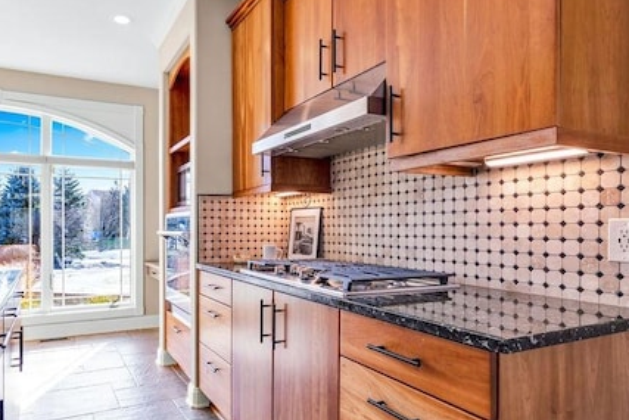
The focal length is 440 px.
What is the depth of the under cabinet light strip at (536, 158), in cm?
137.3
